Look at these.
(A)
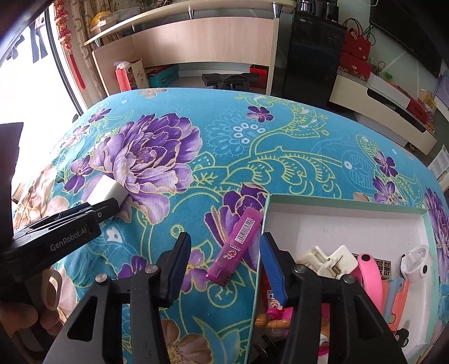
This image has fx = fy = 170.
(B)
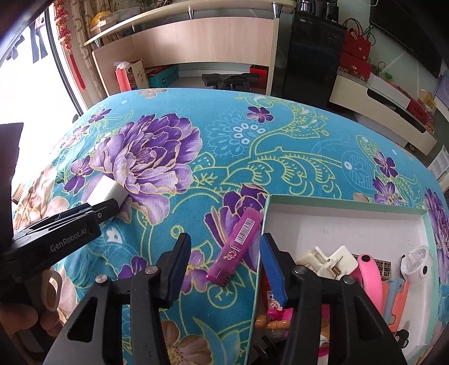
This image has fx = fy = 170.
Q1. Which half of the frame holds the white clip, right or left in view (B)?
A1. right

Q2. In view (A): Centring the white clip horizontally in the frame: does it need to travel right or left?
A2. left

